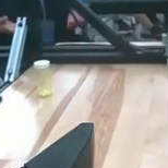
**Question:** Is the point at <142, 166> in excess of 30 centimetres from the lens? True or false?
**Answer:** True.

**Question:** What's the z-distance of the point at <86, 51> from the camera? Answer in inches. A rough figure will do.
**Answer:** 32 inches, roughly.

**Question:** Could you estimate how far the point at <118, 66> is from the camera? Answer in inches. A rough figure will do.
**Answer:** Maybe 30 inches.

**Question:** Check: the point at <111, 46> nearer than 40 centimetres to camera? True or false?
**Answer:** False.

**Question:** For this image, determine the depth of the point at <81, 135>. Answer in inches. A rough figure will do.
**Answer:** Around 4 inches.

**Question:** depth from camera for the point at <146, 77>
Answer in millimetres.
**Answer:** Looks like 699 millimetres.

